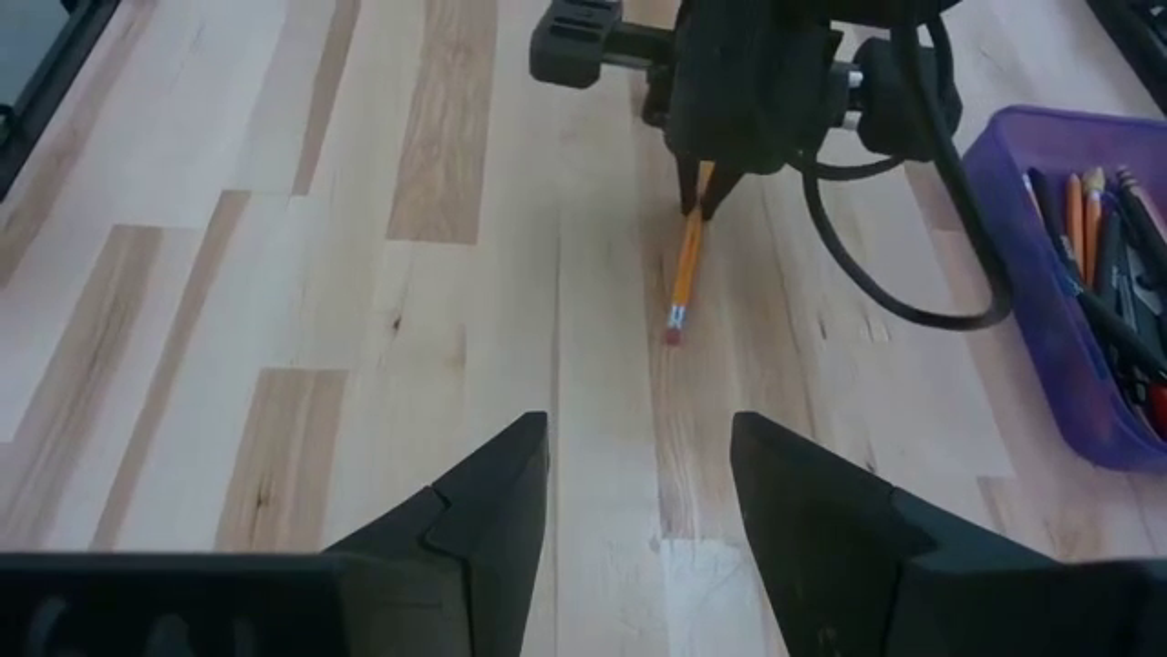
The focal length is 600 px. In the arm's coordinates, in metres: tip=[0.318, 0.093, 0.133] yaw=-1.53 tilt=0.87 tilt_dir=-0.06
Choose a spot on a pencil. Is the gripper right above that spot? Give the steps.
Pencil: at (1076, 229)
Where the gripper would land: (568, 557)
Offset right in the image ≈ 0.302 m
Offset up in the image ≈ 0.192 m
Image right, in the arm's axes = (cos(yaw), sin(yaw)) = (cos(-1.53), sin(-1.53)) = (0.041, -0.999)
Image up, in the arm's axes = (-sin(yaw), cos(yaw)) = (0.999, 0.041)
Move = offset right × image right + offset up × image up = 0.302 × (0.041, -0.999) + 0.192 × (0.999, 0.041) = (0.204, -0.294) m
New position = tip + move = (0.318, 0.093) + (0.204, -0.294) = (0.522, -0.201) m
Length of the move = √(0.204² + (-0.294)²) = 0.358 m
Lined up (within 0.02 m)? 0.358 ≥ 0.02, so no
